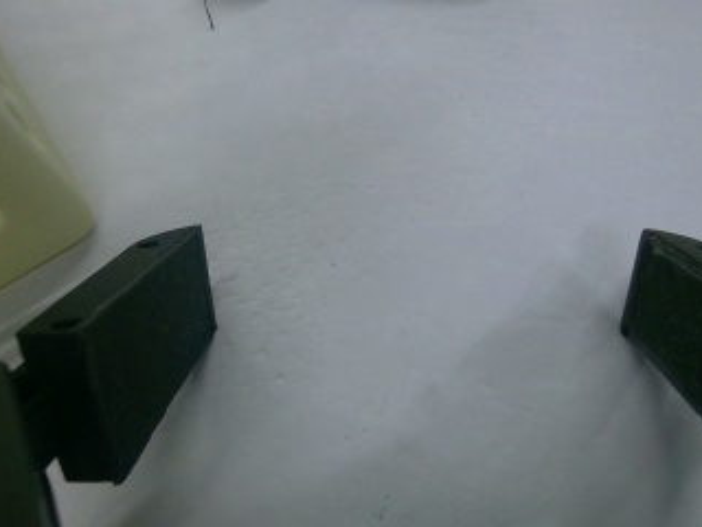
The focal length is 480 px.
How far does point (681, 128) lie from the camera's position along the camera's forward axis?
122mm

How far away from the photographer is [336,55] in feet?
0.447

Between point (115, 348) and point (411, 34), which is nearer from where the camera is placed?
point (115, 348)

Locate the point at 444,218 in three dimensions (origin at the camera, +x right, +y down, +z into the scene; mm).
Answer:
(22, -11, 113)

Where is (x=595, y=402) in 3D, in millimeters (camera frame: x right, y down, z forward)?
(50, 28, 93)

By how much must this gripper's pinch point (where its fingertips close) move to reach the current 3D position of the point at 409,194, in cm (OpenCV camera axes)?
(0.1, -1.2, 0.9)

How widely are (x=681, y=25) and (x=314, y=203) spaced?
0.128 metres

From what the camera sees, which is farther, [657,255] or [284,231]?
[284,231]

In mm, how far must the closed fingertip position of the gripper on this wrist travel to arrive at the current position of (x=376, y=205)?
14

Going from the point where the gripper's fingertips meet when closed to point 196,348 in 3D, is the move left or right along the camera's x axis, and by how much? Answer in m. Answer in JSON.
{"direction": "left", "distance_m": 0.042}

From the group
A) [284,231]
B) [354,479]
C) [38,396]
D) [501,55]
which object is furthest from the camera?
[501,55]

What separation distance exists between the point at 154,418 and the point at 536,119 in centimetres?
11.3

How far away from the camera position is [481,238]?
0.361ft

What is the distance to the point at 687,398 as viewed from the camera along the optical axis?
0.071 meters

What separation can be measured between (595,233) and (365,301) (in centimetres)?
5.8

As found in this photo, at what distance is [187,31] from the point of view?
142mm

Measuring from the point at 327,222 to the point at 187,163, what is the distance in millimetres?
39

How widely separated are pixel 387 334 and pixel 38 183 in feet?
0.243

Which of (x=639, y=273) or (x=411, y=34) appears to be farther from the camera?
(x=411, y=34)

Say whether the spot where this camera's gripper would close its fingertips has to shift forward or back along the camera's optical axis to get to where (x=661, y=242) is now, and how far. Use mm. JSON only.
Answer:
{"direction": "back", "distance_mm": 30}

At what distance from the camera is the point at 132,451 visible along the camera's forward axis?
7.2 cm

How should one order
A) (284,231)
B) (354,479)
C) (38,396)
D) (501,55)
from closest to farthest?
(38,396) < (354,479) < (284,231) < (501,55)

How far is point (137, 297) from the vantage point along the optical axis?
0.241 ft

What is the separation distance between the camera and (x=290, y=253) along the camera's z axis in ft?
0.362

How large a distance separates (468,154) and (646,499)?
0.085 meters

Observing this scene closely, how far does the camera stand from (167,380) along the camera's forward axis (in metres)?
0.081

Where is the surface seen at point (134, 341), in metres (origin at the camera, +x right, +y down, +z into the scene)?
(-0.032, 0.011, 0.073)
